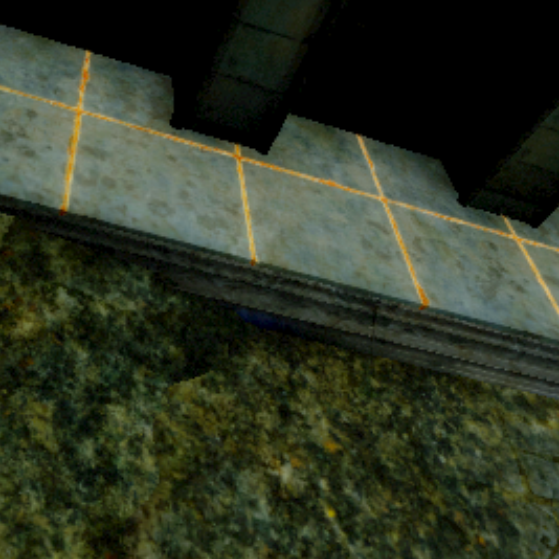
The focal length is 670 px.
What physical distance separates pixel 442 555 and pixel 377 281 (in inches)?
56.2

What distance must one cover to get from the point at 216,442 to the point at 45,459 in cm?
86

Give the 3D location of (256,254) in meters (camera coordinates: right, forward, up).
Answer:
(-0.15, 3.95, 0.16)

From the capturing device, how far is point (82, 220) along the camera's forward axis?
3.50 meters

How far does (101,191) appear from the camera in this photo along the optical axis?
3.66 metres

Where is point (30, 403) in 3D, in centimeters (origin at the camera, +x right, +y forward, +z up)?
(-111, 295, -54)

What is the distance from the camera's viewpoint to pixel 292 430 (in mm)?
3691

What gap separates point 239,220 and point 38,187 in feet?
4.04

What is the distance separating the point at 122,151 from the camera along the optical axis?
397 cm

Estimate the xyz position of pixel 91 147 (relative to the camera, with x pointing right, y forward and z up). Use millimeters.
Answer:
(-1133, 3850, 792)

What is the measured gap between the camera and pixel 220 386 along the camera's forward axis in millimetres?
3628

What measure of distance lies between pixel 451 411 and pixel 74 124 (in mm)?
2776

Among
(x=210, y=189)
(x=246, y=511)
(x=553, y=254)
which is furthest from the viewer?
(x=553, y=254)

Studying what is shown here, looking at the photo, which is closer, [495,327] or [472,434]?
[472,434]

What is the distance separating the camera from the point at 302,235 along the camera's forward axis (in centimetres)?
427

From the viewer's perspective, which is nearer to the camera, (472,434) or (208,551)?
(208,551)

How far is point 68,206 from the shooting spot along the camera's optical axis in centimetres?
346

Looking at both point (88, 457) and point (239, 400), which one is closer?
point (88, 457)

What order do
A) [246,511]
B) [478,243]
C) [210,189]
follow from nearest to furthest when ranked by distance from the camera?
1. [246,511]
2. [210,189]
3. [478,243]

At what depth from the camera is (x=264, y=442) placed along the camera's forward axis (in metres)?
3.55

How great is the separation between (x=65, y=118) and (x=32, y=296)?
1283mm

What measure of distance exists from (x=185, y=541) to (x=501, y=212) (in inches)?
144

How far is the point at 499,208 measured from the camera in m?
5.53
